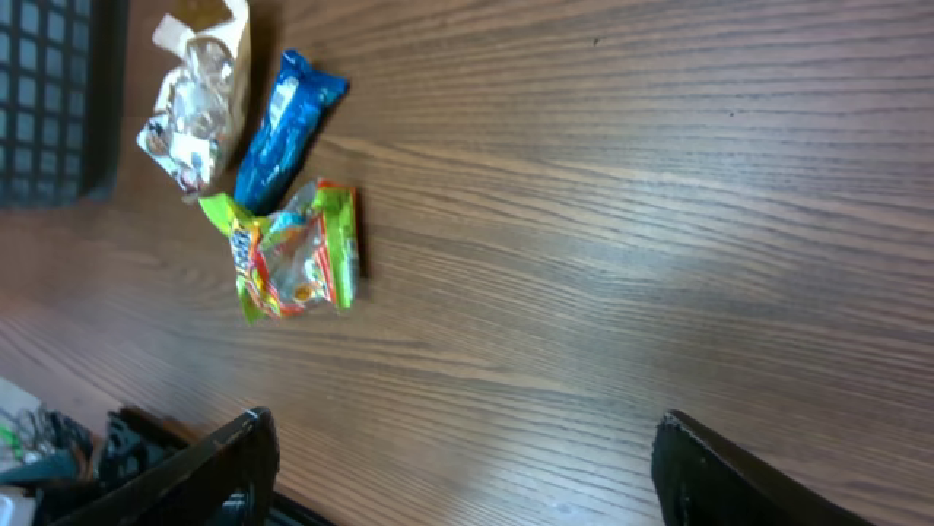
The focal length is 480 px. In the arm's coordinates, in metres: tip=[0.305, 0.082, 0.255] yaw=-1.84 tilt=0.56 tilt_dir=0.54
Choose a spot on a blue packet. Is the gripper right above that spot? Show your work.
Blue packet: pixel (310, 89)
Going straight down, the gripper lands at: (617, 292)
Gap right in the picture: about -0.256 m
Gap up in the picture: about 0.165 m
Picture right, in the arm's axes = (cos(yaw), sin(yaw)) = (cos(-1.84), sin(-1.84)) = (-0.266, -0.964)
Picture up, in the arm's axes = (-sin(yaw), cos(yaw)) = (0.964, -0.266)
Move = gap right * picture right + gap up * picture up = -0.256 * (-0.266, -0.964) + 0.165 * (0.964, -0.266) = (0.227, 0.203) m
Goal = tip + move = (0.305, 0.082) + (0.227, 0.203) = (0.532, 0.285) m
Length of the move = sqrt(0.227^2 + 0.203^2) = 0.305 m
Lined up (within 0.02 m)? 0.305 >= 0.02, so no
